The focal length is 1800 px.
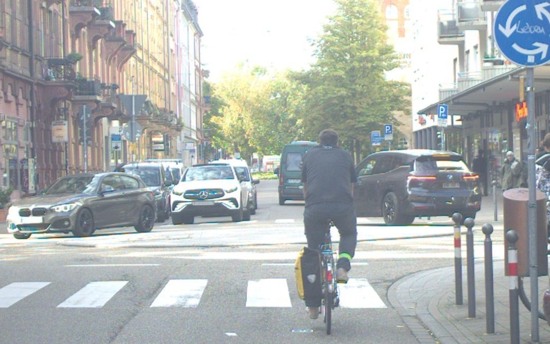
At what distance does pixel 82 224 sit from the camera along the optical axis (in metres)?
38.3

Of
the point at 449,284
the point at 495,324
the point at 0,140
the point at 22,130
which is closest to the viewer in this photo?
the point at 495,324

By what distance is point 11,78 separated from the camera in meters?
51.9

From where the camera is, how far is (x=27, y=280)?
23288 mm

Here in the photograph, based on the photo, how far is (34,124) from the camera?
5771 cm

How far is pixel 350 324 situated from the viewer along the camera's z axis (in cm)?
1723

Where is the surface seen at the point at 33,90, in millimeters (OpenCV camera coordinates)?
(-7661, -2572, 57206)

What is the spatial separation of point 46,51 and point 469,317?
144 ft

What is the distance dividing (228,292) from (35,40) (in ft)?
125

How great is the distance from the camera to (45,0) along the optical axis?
199 ft

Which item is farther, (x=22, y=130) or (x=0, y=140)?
(x=22, y=130)

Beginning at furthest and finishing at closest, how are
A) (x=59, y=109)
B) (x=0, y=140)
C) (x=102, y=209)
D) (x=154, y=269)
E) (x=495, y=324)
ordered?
1. (x=59, y=109)
2. (x=0, y=140)
3. (x=102, y=209)
4. (x=154, y=269)
5. (x=495, y=324)

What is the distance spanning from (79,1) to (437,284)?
4884cm

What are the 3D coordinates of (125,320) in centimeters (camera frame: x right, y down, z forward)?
(-147, 145, 1771)

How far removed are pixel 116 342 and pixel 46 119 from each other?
1772 inches

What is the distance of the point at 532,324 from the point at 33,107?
140ft

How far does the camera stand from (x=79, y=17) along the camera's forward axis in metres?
69.7

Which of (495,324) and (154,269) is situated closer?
(495,324)

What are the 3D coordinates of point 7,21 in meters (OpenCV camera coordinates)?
(-7.77, -4.33, 52.37)

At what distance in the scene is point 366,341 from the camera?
15656 millimetres

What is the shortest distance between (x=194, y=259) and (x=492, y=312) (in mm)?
10182

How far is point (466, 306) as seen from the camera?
1848 centimetres
